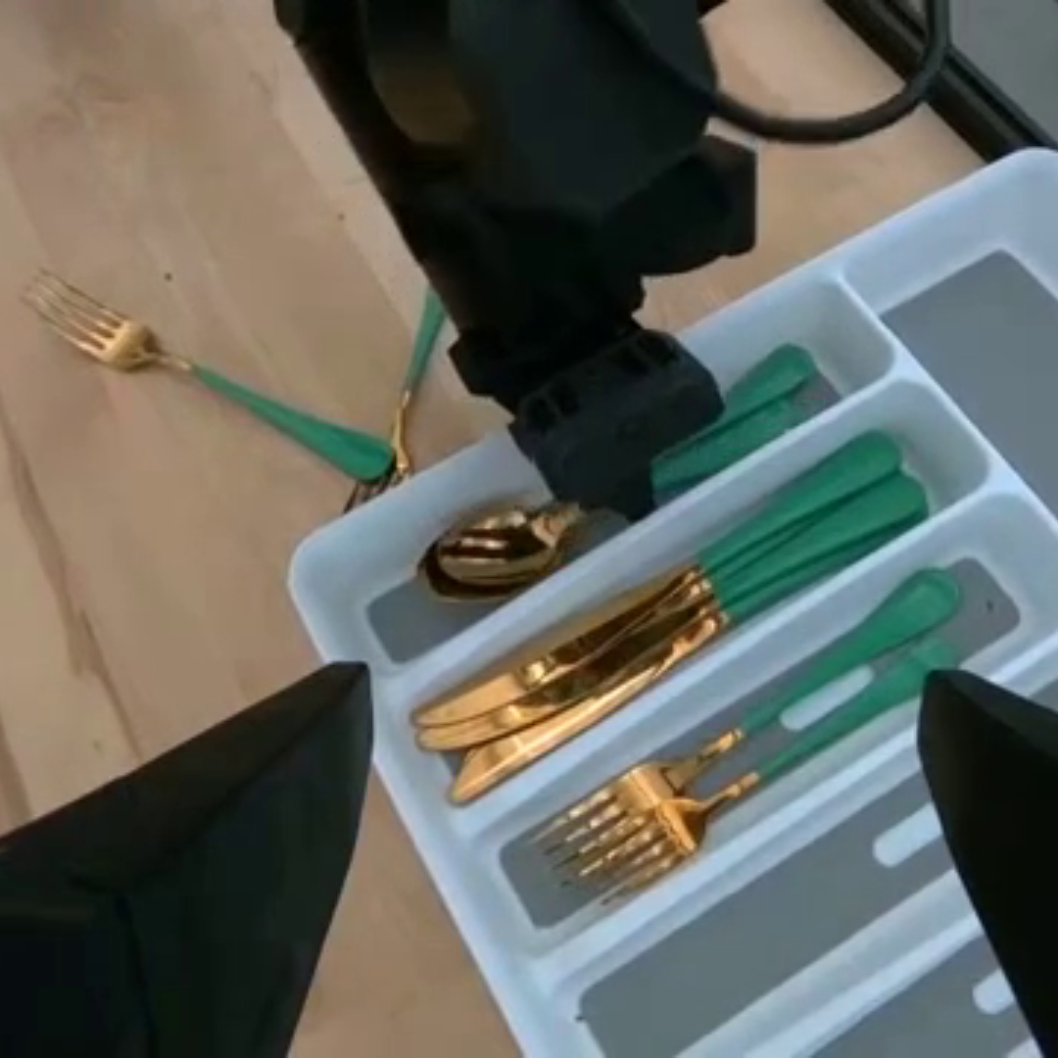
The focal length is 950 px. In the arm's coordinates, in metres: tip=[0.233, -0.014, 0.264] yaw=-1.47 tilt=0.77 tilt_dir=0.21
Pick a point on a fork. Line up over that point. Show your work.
Fork: at (648, 821)
Where the gripper would land: (659, 861)
Error right in the image ~ -0.004 m
Error up in the image ~ 0.014 m
Image right, in the arm's axes = (cos(yaw), sin(yaw)) = (cos(-1.47), sin(-1.47)) = (0.101, -0.995)
Image up, in the arm's axes = (-sin(yaw), cos(yaw)) = (0.995, 0.101)
Move = error right * image right + error up * image up = -0.004 * (0.101, -0.995) + 0.014 * (0.995, 0.101) = (0.014, 0.005) m
Goal = tip + move = (0.233, -0.014) + (0.014, 0.005) = (0.247, -0.009) m
Distance to move = sqrt(0.014**2 + 0.005**2) = 0.015 m
Already lined up (within 0.02 m)? 0.015 < 0.02, so yes
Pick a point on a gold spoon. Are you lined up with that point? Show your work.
Gold spoon: at (495, 551)
Where the gripper would land: (659, 861)
Error right in the image ~ -0.061 m
Error up in the image ~ 0.116 m
Image right, in the arm's axes = (cos(yaw), sin(yaw)) = (cos(-1.47), sin(-1.47)) = (0.101, -0.995)
Image up, in the arm's axes = (-sin(yaw), cos(yaw)) = (0.995, 0.101)
Move = error right * image right + error up * image up = -0.061 * (0.101, -0.995) + 0.116 * (0.995, 0.101) = (0.109, 0.072) m
Goal = tip + move = (0.233, -0.014) + (0.109, 0.072) = (0.342, 0.058) m
Distance to move = sqrt(0.109**2 + 0.072**2) = 0.131 m
Lined up (within 0.02 m)? 0.131 >= 0.02, so no
